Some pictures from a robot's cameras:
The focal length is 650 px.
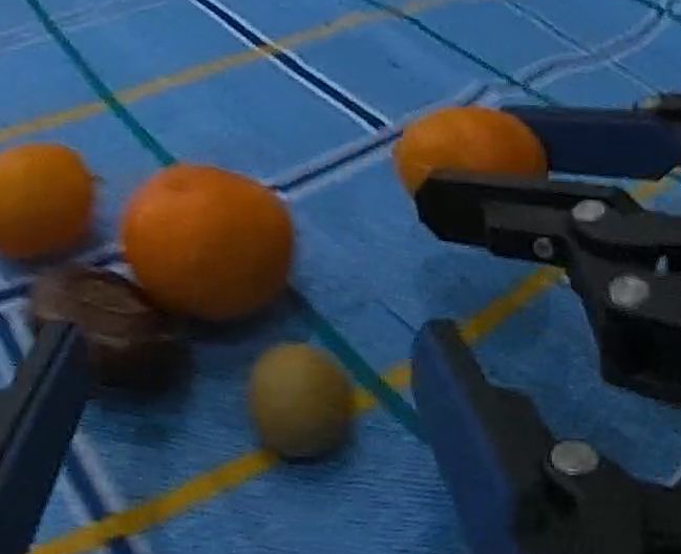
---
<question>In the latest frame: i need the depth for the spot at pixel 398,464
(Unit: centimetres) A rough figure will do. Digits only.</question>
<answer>16</answer>
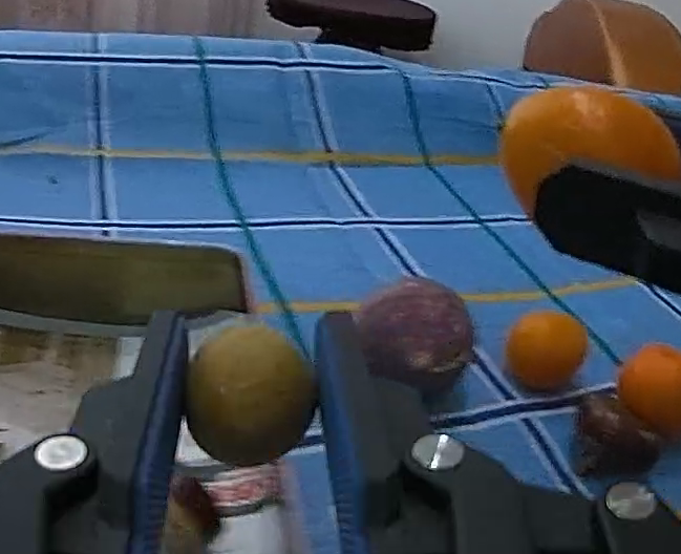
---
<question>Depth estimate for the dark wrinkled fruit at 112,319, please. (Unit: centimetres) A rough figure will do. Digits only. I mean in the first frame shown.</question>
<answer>14</answer>
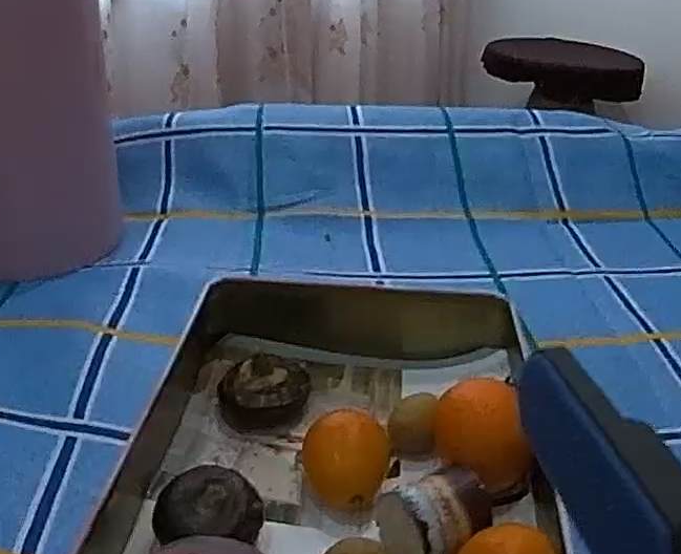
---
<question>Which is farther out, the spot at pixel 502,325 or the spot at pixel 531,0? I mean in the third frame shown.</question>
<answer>spot at pixel 531,0</answer>
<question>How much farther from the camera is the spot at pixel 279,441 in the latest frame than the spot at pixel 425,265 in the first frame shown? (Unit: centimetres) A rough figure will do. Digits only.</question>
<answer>8</answer>
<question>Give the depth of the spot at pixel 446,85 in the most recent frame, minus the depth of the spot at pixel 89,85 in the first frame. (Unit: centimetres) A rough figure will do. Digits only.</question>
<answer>222</answer>
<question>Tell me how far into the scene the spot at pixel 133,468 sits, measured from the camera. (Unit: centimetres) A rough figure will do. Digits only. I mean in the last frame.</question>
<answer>22</answer>
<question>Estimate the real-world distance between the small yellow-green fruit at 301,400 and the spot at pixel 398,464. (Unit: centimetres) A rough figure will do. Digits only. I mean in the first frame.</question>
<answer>3</answer>
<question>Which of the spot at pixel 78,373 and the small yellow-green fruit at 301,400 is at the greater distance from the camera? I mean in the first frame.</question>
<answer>small yellow-green fruit at 301,400</answer>
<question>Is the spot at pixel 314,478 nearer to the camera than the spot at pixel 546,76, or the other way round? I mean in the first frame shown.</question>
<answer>spot at pixel 314,478</answer>
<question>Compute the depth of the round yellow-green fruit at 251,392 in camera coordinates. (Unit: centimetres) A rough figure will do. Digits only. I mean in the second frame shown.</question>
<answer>11</answer>
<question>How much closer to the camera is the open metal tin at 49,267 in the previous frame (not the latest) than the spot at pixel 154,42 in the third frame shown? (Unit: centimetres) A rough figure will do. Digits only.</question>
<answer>97</answer>
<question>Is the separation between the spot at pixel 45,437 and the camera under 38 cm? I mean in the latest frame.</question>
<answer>yes</answer>
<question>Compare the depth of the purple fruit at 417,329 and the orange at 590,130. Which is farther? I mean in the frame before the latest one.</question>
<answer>purple fruit</answer>
